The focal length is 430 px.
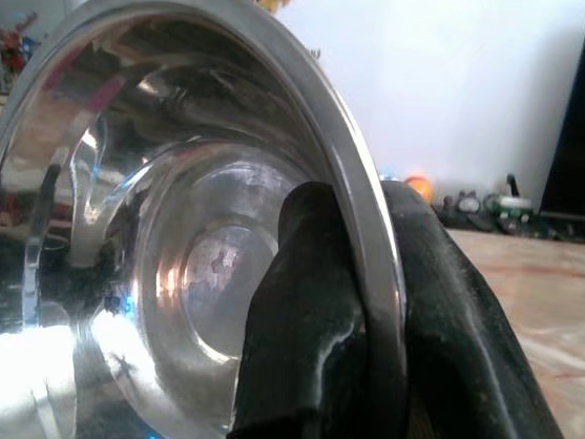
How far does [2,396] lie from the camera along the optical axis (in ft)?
0.440

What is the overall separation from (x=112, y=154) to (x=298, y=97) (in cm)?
9.5

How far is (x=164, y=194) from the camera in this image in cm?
14.4

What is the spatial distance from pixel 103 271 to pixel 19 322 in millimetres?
30

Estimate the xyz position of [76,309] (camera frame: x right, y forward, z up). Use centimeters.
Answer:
(-7.5, 14.7, -3.1)

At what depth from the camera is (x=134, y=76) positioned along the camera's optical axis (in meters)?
0.117

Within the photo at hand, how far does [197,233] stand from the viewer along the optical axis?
5.65 inches

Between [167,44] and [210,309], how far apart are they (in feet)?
0.274

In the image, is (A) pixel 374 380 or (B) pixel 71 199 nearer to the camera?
(A) pixel 374 380

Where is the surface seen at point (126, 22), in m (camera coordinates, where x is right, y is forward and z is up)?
(-0.037, 0.092, 0.044)

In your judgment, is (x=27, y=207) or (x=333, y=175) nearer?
(x=333, y=175)

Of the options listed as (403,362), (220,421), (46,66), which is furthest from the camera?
(220,421)

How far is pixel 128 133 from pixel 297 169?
0.059m

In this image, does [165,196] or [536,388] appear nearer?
[536,388]

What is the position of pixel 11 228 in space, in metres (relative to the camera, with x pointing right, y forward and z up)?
(-0.090, 0.135, -0.003)

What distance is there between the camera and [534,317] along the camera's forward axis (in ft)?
1.608

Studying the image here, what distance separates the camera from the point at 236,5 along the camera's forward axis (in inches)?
2.82

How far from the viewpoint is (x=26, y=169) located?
0.432 feet

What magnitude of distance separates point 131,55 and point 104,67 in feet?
0.035

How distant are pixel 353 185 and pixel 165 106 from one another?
0.087 metres

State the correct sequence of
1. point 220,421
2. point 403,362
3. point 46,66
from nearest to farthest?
point 403,362, point 46,66, point 220,421

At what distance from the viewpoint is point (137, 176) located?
14.2 cm

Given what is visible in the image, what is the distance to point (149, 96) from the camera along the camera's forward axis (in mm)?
124
